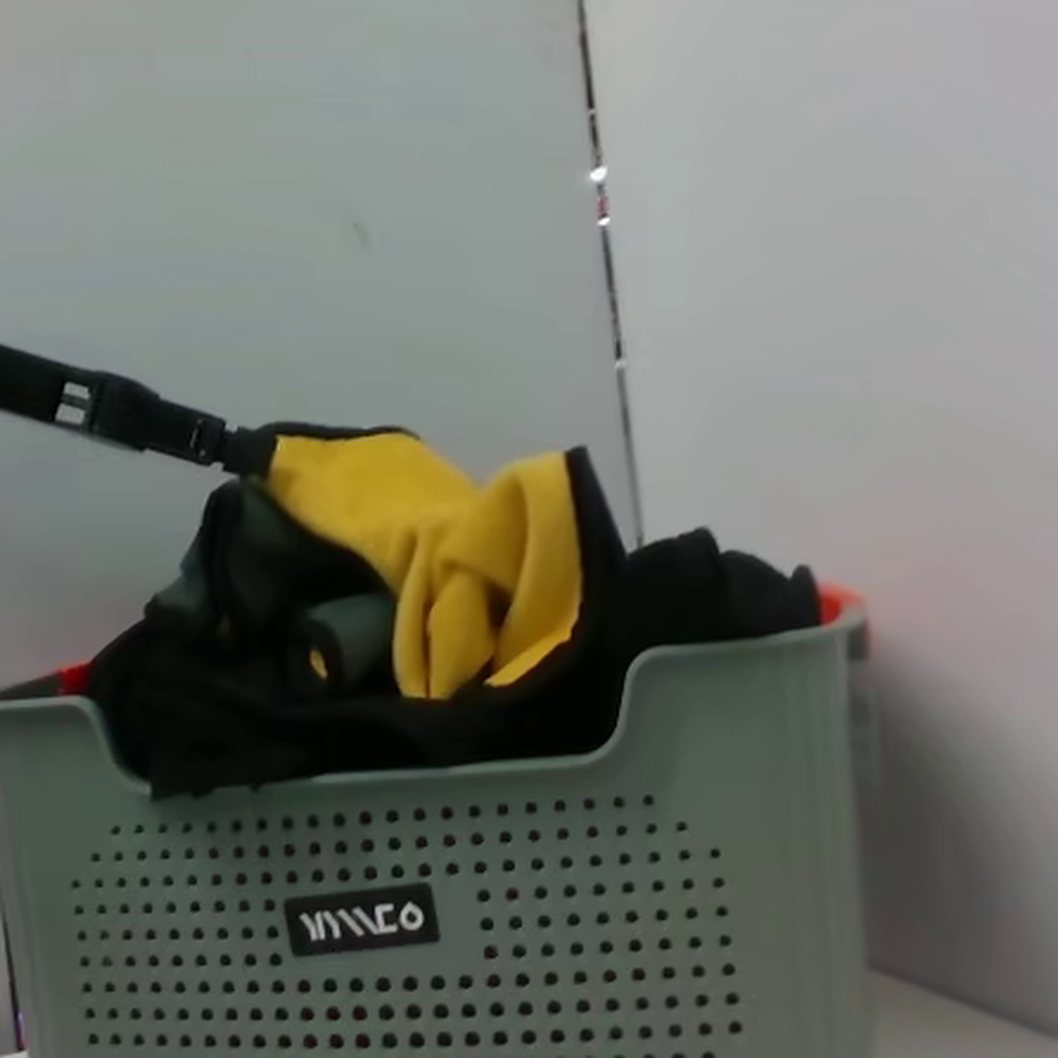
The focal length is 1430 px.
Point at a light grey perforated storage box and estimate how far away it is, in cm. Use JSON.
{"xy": [644, 897], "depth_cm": 50.8}
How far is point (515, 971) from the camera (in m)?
0.512
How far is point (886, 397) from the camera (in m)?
0.670
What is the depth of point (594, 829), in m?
0.512
